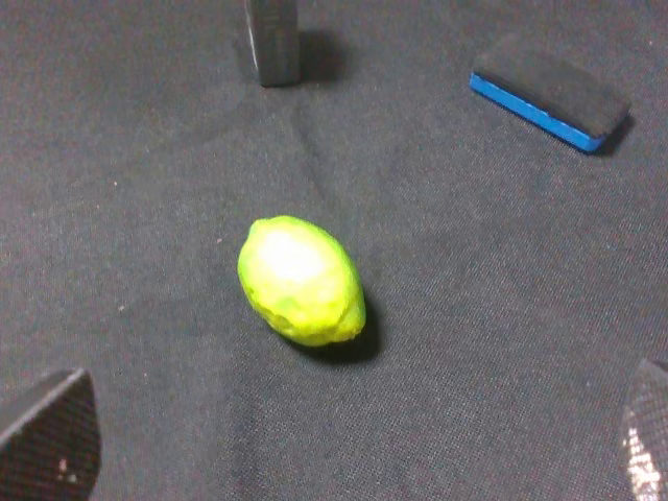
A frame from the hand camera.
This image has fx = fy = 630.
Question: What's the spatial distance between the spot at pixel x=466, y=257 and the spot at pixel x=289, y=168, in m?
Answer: Roughly 0.142 m.

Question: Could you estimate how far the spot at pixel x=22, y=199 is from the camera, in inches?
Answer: Roughly 17.5 in.

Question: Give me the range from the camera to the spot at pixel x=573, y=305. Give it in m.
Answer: Roughly 0.405 m.

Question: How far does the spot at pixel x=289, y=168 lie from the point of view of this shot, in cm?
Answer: Roughly 46.3 cm.

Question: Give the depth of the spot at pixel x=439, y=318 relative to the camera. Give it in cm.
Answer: Roughly 39.9 cm.

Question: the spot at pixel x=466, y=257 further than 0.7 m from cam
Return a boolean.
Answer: False

